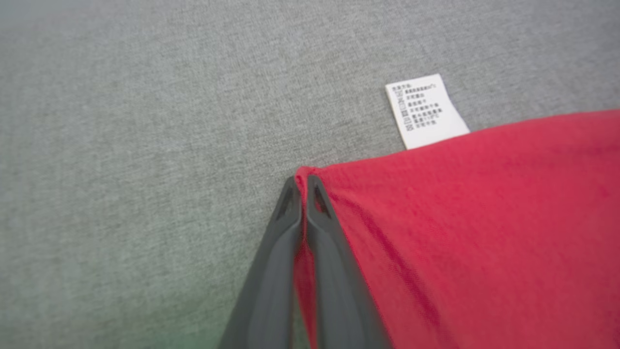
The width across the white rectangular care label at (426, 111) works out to 2.5 cm.
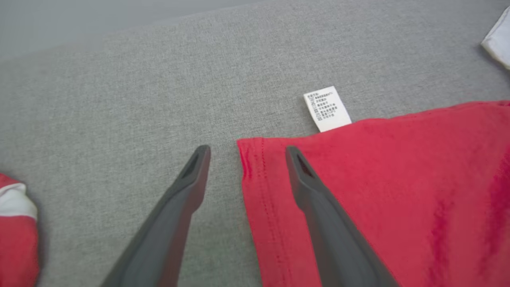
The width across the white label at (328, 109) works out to 2.6 cm.
